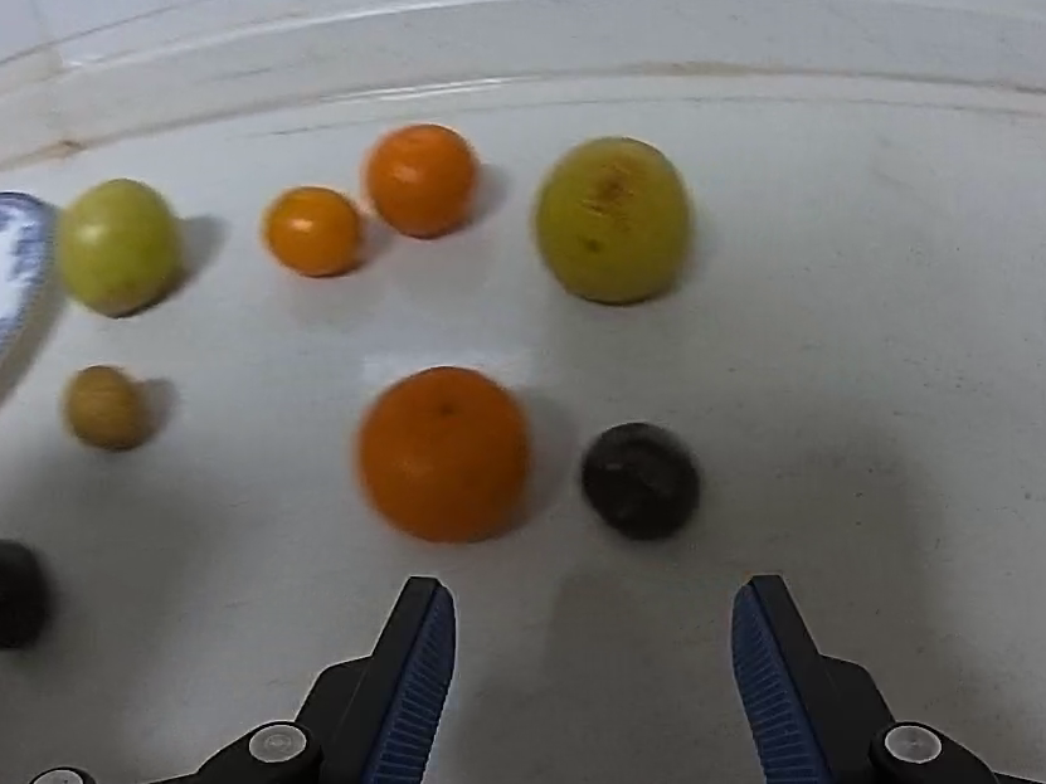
1. Which is longer, physically speaking: the big yellow-green round fruit at <613, 223> or the small tan round fruit at <102, 404>?
The big yellow-green round fruit.
2. With the small tan round fruit at <102, 404> as the goal, is the required motion of the big yellow-green round fruit at <613, 223> to the left or to the right in the image?
Left.
3. Which horizontal direction does the big yellow-green round fruit at <613, 223> take toward the small orange fruit at <444, 451> in this image, right or left?
Left.
4. Compared with 20 millimeters, is the small orange fruit at <444, 451> wider? (Y/N)
Y.
5. What vertical direction in the picture is the small orange fruit at <444, 451> from the big yellow-green round fruit at <613, 223>, up or down?
Down.
6. Down or up in the picture: which way must the big yellow-green round fruit at <613, 223> go to end up at the small tan round fruit at <102, 404>?
Down.
